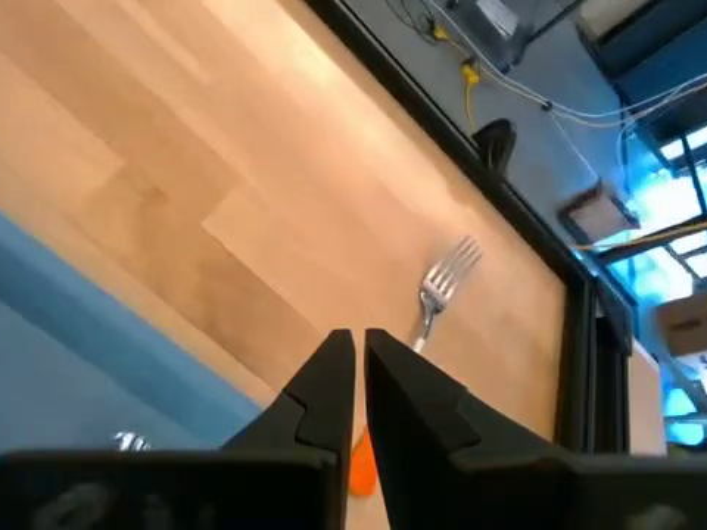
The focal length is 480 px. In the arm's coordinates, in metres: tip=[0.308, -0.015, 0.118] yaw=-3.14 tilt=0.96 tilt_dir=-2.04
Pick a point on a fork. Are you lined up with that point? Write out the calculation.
Fork: at (445, 274)
Where the gripper would land if it went straight down: (171, 419)
Error right in the image ~ 0.205 m
Error up in the image ~ 0.128 m
Image right, in the arm's axes = (cos(yaw), sin(yaw)) = (cos(-3.14), sin(-3.14)) = (-1.000, -0.002)
Image up, in the arm's axes = (-sin(yaw), cos(yaw)) = (0.002, -1.000)
Move = error right * image right + error up * image up = 0.205 * (-1.000, -0.002) + 0.128 * (0.002, -1.000) = (-0.205, -0.128) m
New position = tip + move = (0.308, -0.015) + (-0.205, -0.128) = (0.103, -0.143) m
Distance to move = sqrt((-0.205)**2 + (-0.128)**2) = 0.242 m
Lined up (within 0.02 m)? 0.242 >= 0.02, so no
